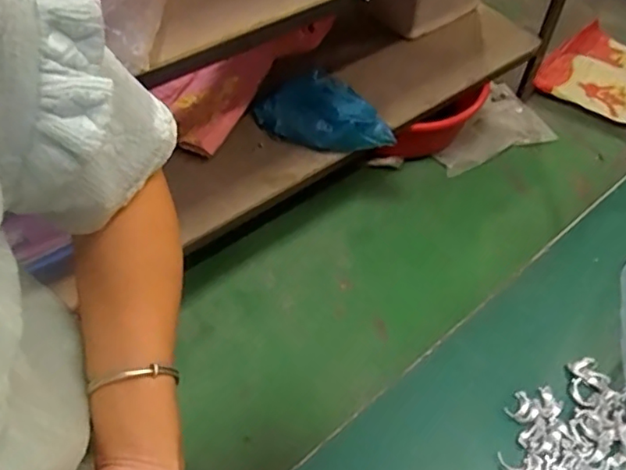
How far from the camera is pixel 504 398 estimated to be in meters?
0.369

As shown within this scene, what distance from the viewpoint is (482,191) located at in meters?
1.452

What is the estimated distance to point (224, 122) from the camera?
118.7cm

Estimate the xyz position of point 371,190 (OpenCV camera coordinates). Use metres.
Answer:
(0.144, -0.111, 1.411)

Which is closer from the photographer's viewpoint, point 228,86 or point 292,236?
point 228,86

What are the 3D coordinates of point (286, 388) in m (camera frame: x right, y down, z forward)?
(-0.054, 0.305, 1.133)

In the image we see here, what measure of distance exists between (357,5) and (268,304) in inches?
32.99

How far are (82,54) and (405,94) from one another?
46.69 inches

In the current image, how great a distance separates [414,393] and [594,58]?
5.676 feet

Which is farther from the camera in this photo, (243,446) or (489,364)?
(243,446)

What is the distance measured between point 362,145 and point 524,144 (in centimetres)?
60.9

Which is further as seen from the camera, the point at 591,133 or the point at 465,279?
the point at 591,133

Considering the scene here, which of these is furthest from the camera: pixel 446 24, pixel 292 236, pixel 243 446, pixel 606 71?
pixel 606 71

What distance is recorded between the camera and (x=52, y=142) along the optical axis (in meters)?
0.264

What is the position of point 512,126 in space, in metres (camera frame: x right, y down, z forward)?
(0.548, -0.299, 1.566)

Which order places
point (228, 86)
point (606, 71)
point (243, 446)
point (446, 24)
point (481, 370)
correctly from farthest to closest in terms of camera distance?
point (606, 71) → point (446, 24) → point (228, 86) → point (243, 446) → point (481, 370)

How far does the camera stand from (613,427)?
0.357 m

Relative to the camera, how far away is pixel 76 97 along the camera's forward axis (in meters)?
0.254

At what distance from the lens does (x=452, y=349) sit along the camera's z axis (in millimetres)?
389

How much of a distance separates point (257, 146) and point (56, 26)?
996 millimetres

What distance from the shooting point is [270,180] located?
1.184m

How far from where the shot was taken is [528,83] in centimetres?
165.6

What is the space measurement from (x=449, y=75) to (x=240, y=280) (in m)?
0.719
